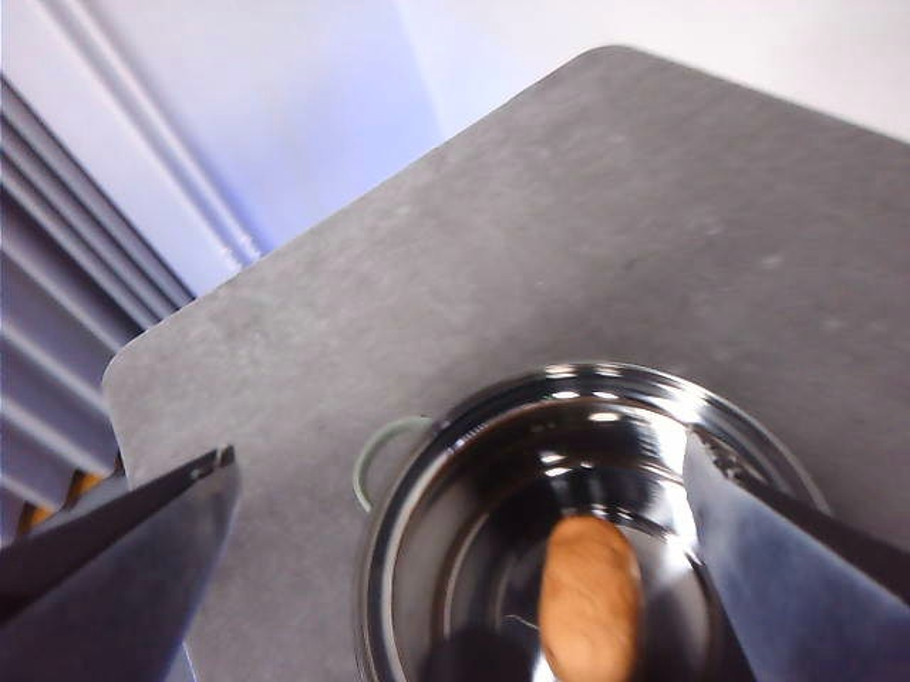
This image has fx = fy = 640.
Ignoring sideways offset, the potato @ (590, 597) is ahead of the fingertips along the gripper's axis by 14.7 cm.
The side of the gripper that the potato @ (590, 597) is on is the right.
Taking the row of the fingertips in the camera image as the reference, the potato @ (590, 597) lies below it.
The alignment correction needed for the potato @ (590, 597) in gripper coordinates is 6.5 cm to the right and 17.3 cm down.
